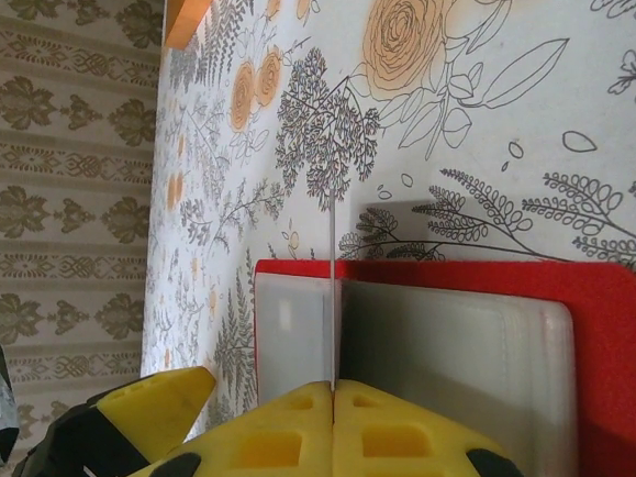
Question: Which of the spot at pixel <164, 289> and the spot at pixel <337, 410> is at the greater distance from the camera?
Answer: spot at pixel <164, 289>

Question: how far apart the spot at pixel <254, 96> and the spot at pixel <164, 289>
Use centimetres.
Answer: 27.7

Question: what depth is the spot at pixel <570, 26> at
Use centimetres.
Answer: 7.9

Question: So how far away from us is the spot at pixel <46, 46> in this picture, in centimetres?
Answer: 57.0

